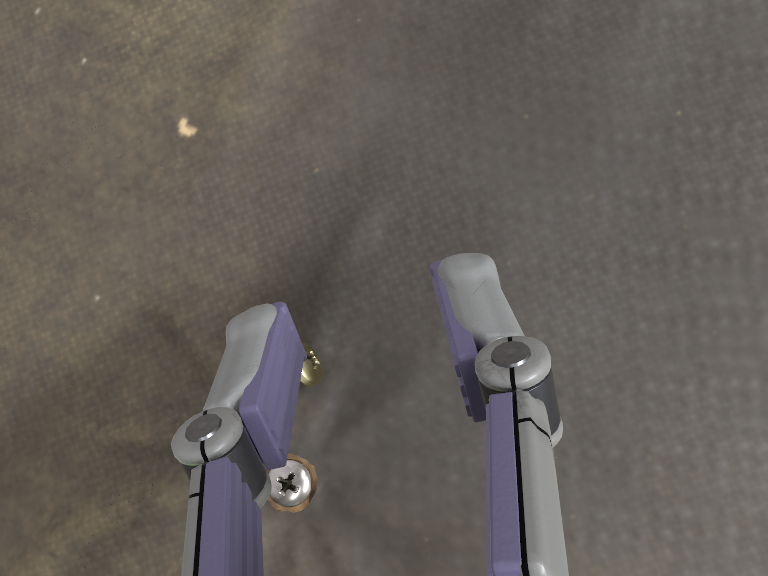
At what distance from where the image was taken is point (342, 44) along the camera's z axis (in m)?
0.195

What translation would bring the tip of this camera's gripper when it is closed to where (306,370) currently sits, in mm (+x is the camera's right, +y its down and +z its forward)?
(-17, 9, 43)

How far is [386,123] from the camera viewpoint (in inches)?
7.46

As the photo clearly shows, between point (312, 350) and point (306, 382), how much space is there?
0.033 feet

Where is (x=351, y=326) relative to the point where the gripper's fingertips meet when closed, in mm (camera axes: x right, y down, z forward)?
(-6, -2, 53)

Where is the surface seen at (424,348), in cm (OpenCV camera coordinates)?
(1.1, 1.7, 17.9)

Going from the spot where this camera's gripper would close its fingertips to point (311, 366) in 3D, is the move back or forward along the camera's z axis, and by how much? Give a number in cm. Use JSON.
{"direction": "forward", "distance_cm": 4.5}

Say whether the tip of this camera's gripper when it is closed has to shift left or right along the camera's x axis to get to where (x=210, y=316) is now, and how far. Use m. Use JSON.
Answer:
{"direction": "left", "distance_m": 0.047}

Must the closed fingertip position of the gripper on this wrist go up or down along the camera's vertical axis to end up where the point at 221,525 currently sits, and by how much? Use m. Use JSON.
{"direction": "down", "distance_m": 0.020}

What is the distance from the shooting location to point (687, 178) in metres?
0.176

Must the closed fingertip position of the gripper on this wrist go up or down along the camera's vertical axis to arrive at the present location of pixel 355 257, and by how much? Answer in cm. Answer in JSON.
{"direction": "up", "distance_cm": 2.1}

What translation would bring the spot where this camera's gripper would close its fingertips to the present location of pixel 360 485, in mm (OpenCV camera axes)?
(-3, 41, 47)

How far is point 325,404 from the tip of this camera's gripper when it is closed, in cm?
5.5

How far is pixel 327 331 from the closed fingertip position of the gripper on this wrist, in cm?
5.4

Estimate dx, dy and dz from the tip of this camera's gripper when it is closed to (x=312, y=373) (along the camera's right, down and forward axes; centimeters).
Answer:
(-1.6, 1.0, 4.4)

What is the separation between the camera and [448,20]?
19.2 cm

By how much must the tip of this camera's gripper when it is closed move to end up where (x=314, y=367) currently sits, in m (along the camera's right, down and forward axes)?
(-0.015, 0.009, 0.046)

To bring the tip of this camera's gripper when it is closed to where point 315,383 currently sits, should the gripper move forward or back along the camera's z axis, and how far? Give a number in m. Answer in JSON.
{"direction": "forward", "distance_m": 0.046}
